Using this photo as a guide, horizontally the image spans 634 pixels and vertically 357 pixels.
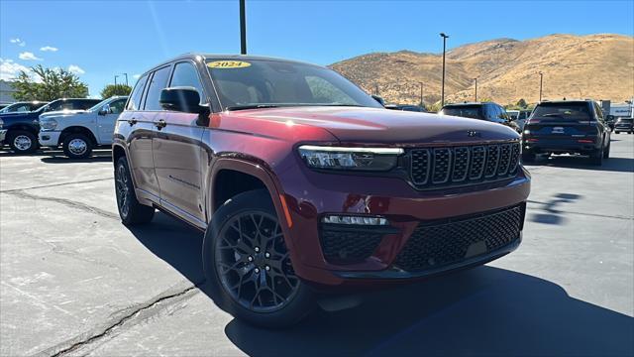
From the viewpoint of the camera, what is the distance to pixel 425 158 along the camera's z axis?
8.29 ft

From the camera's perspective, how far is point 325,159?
97.3 inches

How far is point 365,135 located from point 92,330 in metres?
2.06

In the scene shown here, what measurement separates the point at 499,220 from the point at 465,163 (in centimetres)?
51

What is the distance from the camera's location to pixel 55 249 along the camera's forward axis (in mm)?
4676

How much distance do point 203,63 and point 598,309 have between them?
3404 millimetres

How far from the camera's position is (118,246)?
4746mm

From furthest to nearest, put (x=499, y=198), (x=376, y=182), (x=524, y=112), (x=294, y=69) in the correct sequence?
(x=524, y=112), (x=294, y=69), (x=499, y=198), (x=376, y=182)

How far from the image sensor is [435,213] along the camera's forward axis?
2.46m

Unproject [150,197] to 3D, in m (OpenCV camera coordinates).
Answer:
(-1.64, 0.19, 4.65)

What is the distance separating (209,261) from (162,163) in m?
1.45

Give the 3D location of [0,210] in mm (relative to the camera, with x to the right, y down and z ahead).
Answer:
(-4387, 446, 6559)

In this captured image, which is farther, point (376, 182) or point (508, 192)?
point (508, 192)

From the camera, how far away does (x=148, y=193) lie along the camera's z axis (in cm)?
470

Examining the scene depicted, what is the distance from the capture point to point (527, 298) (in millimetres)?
3400

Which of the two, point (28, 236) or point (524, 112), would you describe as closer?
point (28, 236)

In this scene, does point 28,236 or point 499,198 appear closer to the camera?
point 499,198

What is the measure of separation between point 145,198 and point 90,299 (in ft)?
5.16

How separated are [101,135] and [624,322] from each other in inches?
548

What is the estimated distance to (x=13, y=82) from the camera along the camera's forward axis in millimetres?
55969

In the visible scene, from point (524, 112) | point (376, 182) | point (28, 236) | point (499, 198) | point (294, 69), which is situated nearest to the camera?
point (376, 182)

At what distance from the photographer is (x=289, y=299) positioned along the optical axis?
275 centimetres

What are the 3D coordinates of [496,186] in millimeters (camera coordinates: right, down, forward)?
(1090, 51, 2869)
